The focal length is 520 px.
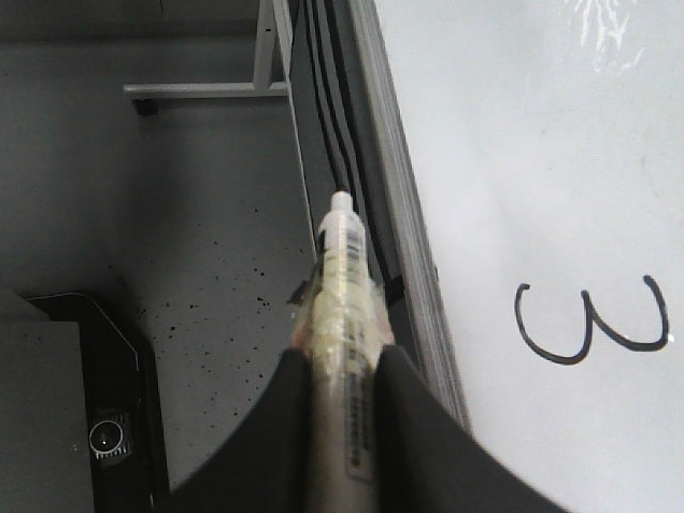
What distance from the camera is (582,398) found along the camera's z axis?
24.2 cm

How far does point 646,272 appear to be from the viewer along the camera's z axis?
228 millimetres

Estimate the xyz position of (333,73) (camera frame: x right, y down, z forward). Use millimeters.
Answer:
(-8, -176, 505)

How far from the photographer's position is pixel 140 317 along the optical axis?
1.06m

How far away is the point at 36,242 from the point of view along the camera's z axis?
3.490 feet

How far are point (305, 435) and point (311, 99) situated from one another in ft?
1.84

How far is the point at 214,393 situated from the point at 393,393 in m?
1.01

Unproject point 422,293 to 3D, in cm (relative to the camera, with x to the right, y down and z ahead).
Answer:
(4.5, 2.1, 29.6)

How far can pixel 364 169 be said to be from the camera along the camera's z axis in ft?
1.49

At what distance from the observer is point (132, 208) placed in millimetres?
1122

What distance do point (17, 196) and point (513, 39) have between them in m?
1.10

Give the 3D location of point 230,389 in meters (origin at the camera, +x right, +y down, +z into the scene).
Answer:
(-0.218, 0.261, 1.043)

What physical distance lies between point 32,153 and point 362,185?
0.94 m

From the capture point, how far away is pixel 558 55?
260 millimetres

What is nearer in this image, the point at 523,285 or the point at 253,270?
the point at 523,285

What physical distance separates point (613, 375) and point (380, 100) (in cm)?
20.0

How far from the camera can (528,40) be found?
27.0 centimetres

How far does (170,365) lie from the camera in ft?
3.41

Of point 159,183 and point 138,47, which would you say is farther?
point 138,47

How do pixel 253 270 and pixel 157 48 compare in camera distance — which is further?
pixel 157 48

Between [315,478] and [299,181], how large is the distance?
3.713ft

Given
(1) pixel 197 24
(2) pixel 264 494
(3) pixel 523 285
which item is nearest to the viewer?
(2) pixel 264 494

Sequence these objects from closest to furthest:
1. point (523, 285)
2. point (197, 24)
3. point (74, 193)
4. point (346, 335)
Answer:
point (346, 335) → point (523, 285) → point (74, 193) → point (197, 24)
